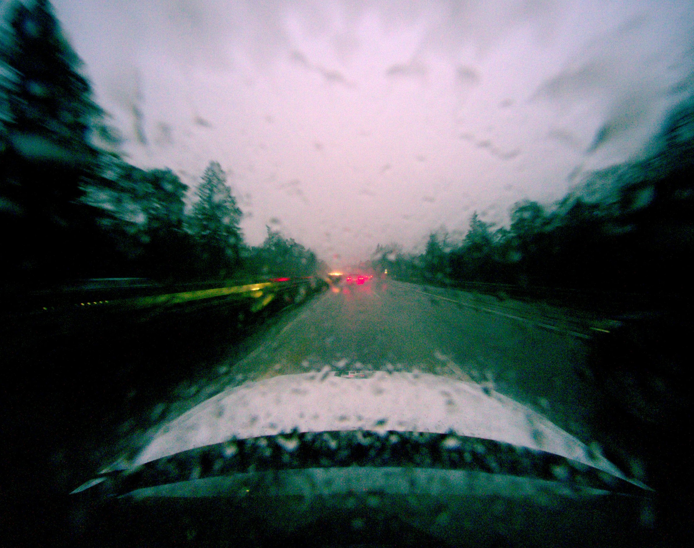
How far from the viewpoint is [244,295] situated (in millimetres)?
10115

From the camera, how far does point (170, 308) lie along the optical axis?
247 inches

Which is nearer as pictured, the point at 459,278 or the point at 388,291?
the point at 459,278

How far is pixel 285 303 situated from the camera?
11728 millimetres

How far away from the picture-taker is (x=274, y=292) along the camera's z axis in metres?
11.4

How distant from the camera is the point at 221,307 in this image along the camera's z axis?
7256 mm

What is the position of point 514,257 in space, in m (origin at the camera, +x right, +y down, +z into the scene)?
(14.84, -1.36, 23.72)

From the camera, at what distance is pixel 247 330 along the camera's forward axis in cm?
695

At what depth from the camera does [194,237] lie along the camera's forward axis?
1589 inches

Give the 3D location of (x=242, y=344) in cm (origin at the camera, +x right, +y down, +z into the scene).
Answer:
(-245, 159, 580)

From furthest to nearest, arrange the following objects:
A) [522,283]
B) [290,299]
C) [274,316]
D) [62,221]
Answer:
[62,221] > [522,283] > [290,299] > [274,316]

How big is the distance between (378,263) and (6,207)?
6891 cm

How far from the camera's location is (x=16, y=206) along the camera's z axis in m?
22.7

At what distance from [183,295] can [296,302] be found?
23.5 ft

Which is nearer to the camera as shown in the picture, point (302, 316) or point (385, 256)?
point (302, 316)

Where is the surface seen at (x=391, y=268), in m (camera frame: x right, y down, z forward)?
(11.97, -1.21, 79.27)

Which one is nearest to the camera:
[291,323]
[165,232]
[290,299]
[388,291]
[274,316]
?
[291,323]

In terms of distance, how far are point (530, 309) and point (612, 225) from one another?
6.49 m

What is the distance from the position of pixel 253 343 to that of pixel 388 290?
74.6 metres

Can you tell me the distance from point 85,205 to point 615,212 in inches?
1771

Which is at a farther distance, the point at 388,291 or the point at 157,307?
the point at 388,291

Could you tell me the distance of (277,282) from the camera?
14136mm

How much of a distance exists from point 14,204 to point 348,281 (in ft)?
111
